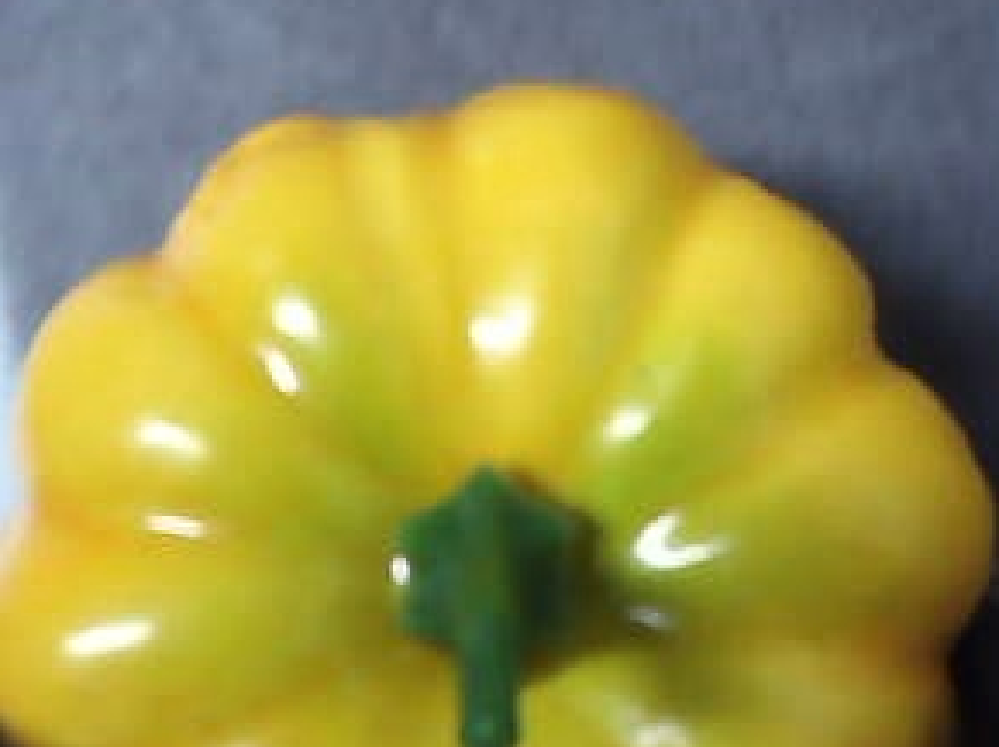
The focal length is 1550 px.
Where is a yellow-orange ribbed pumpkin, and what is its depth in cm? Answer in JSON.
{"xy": [473, 597], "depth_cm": 9.9}
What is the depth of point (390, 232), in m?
0.11
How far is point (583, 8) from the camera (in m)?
0.16
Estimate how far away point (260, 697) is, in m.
0.11
